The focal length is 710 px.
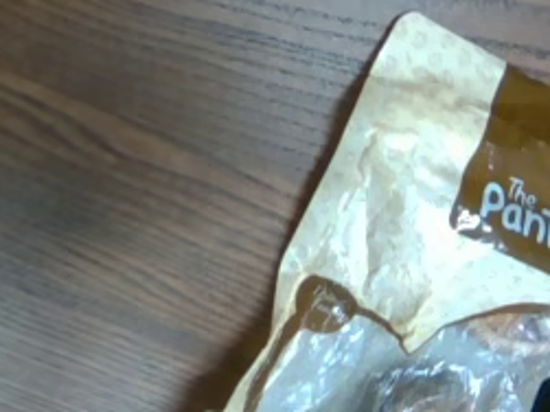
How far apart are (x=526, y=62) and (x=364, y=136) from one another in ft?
0.22

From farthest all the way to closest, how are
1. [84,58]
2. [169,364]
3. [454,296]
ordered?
[169,364], [454,296], [84,58]

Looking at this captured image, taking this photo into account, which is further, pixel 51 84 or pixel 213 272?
pixel 213 272

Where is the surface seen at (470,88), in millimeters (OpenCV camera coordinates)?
(67, -42, 266)

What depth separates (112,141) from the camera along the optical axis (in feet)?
0.85

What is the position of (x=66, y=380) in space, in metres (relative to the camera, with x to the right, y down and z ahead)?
(-0.086, 0.072, 0.285)

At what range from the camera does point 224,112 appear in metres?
0.26

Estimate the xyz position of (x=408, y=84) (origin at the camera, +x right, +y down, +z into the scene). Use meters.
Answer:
(0.045, -0.043, 0.262)

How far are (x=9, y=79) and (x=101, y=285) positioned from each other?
87 mm

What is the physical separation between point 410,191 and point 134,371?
12.9 cm

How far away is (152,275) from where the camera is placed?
10.90 inches

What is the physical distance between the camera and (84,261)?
0.27m

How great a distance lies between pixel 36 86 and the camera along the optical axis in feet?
0.81

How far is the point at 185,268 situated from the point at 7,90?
0.314 ft

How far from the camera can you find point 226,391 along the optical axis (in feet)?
0.97

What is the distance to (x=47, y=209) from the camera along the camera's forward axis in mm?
263

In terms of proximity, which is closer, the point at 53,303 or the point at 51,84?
the point at 51,84

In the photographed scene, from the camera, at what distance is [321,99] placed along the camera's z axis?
26.6cm

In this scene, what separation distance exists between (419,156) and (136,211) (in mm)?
104

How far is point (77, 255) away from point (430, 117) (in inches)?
5.48

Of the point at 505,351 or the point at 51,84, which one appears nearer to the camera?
the point at 51,84

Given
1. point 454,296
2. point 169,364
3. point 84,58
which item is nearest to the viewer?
point 84,58

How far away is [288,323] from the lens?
278 mm
